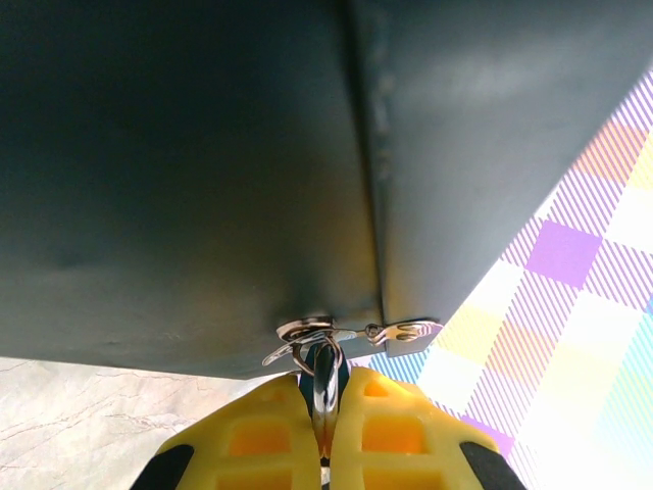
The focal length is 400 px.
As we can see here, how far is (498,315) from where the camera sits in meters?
0.661

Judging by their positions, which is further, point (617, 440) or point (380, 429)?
point (617, 440)

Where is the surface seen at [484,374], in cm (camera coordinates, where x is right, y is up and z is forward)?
(27.2, -21.2, 66.3)

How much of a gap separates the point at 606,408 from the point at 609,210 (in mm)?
306

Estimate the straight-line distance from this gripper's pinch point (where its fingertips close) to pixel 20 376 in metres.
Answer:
0.131

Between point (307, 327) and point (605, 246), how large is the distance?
2.276 feet

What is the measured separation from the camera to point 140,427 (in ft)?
0.796

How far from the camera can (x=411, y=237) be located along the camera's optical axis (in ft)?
0.203

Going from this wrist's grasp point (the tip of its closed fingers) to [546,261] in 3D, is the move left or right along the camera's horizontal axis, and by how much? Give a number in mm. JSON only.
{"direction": "right", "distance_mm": 364}

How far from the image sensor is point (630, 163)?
24.18 inches

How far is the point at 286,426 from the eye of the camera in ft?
0.228

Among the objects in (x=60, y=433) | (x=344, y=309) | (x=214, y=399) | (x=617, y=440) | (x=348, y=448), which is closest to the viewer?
(x=348, y=448)

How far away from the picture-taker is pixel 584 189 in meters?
0.632

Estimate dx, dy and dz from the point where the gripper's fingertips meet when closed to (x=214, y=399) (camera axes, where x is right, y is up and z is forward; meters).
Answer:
(-0.089, -0.092, 0.238)

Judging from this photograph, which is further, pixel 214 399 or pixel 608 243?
pixel 608 243

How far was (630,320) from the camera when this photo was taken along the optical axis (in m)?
0.606

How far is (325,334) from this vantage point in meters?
0.092

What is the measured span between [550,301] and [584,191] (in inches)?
7.22

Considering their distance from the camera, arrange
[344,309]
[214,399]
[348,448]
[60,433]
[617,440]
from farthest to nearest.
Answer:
[617,440]
[214,399]
[60,433]
[344,309]
[348,448]

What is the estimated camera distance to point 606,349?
61.3 centimetres

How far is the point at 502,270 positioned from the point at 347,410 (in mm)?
660

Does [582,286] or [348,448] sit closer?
[348,448]

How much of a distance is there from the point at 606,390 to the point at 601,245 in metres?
0.224

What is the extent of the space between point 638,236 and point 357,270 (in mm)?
721

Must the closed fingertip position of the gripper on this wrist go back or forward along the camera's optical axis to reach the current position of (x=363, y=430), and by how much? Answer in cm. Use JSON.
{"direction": "back", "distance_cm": 2.2}

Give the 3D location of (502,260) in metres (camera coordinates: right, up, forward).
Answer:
(0.302, -0.024, 0.662)

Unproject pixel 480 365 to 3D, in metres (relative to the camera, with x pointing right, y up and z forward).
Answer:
(0.266, -0.199, 0.665)
